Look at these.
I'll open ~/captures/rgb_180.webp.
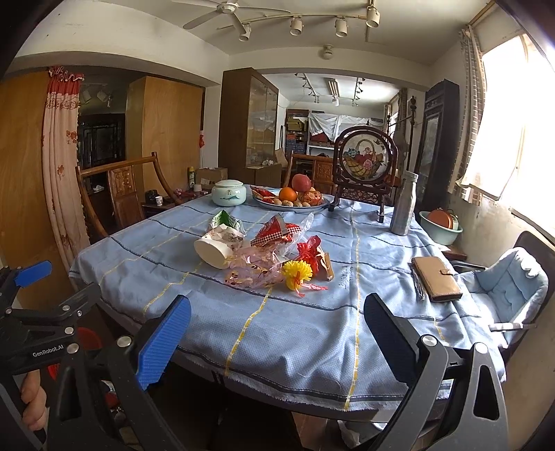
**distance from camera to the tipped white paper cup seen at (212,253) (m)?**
approx. 0.391 m

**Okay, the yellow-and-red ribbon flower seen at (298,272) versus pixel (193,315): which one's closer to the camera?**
pixel (193,315)

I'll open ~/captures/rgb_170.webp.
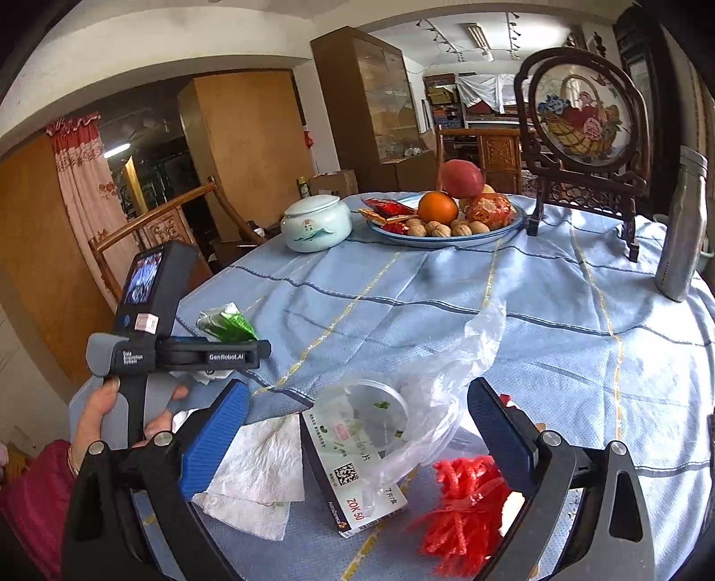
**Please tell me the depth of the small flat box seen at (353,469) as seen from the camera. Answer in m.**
approx. 0.153 m

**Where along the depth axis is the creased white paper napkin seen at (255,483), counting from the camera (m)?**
approx. 0.154 m

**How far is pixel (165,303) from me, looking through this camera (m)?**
approx. 0.156 m

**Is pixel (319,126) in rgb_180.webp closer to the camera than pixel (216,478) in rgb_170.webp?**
no

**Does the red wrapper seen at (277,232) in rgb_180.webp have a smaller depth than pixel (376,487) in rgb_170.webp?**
no

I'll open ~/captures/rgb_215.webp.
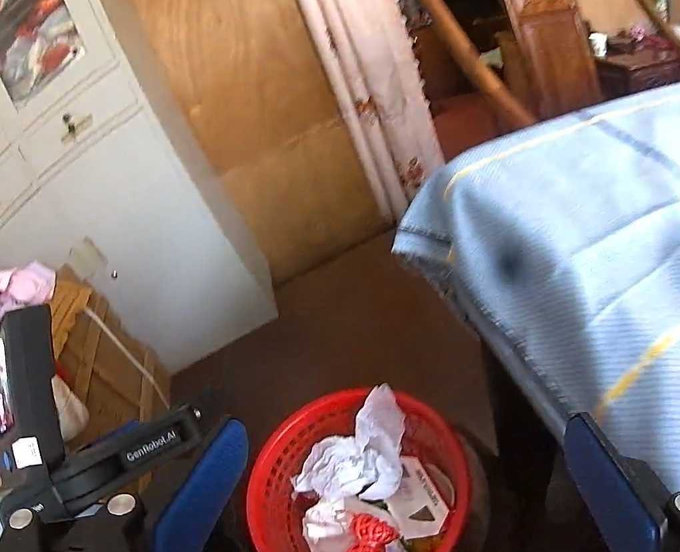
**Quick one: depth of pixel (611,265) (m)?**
approx. 0.120 m

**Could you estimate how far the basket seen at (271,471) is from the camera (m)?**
approx. 0.358 m

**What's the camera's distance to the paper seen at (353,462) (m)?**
approx. 0.335 m

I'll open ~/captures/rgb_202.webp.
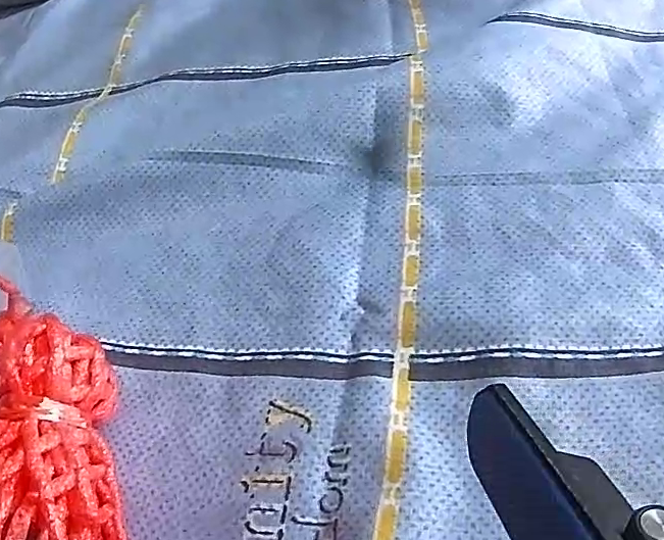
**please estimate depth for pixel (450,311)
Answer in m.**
approx. 0.178 m

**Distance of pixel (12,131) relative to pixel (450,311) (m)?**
approx. 0.232 m

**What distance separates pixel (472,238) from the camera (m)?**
approx. 0.196 m

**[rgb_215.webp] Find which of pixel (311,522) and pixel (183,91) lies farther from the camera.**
pixel (183,91)

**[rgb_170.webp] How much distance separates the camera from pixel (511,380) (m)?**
approx. 0.197 m

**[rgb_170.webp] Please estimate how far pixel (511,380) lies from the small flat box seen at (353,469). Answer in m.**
approx. 0.143 m

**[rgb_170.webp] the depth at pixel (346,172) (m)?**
approx. 2.103 m

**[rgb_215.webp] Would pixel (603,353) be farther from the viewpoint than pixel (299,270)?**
no

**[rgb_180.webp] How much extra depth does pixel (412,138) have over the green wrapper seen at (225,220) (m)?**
approx. 1.631 m

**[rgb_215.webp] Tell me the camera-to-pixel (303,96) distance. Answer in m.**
approx. 1.422 m

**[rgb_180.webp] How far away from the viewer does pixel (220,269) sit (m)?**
approx. 0.403 m

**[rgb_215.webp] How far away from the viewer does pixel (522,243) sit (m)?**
approx. 0.154 m

